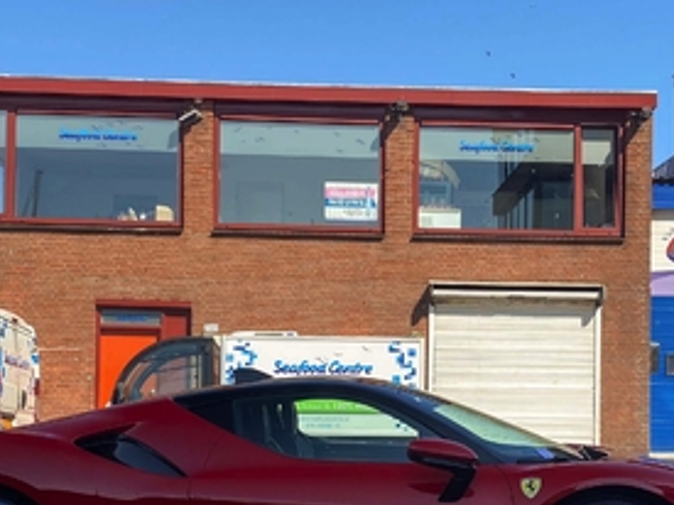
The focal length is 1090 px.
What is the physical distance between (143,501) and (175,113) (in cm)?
1247

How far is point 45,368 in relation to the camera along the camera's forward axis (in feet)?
53.7

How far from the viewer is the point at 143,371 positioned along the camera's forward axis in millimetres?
13555

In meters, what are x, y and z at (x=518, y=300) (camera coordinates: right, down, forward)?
(2.75, 0.72, 16.39)

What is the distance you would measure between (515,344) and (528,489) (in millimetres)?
11788

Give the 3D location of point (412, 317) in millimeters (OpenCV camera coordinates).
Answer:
(1157, 989, 16512)

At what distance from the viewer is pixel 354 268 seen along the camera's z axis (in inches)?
655

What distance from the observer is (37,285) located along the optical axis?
16552 millimetres

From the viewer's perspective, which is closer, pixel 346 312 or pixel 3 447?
pixel 3 447

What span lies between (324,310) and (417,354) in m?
3.27

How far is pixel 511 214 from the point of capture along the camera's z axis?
55.6 ft

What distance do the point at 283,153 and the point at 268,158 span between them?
24 centimetres

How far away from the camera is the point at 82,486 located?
199 inches

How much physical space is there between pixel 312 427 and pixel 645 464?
5.24 ft

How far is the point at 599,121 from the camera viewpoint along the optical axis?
55.7 ft

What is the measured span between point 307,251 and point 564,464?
38.9 ft

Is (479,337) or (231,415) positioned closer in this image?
(231,415)

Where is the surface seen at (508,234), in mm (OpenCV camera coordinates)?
(2643, -279, 16746)

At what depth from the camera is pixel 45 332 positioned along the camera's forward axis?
648 inches

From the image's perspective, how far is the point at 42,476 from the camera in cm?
508
